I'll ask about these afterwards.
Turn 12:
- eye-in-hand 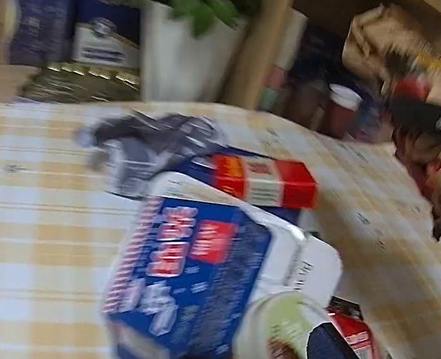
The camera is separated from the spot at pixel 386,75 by 226 mm.
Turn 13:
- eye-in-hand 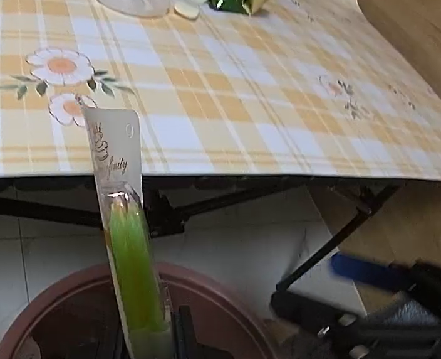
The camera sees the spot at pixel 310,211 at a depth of 1075 mm.
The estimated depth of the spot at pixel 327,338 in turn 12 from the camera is 104 mm.
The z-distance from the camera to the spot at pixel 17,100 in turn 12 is 537 mm.
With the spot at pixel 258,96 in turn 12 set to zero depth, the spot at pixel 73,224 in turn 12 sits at -358 mm.
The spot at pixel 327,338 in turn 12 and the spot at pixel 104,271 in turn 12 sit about 229 mm from each other.
